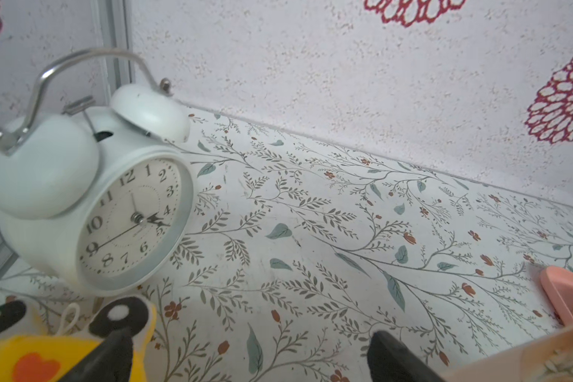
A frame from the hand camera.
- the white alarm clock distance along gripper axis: 5.2 cm
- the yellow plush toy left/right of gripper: left
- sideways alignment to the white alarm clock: 7.6 cm left
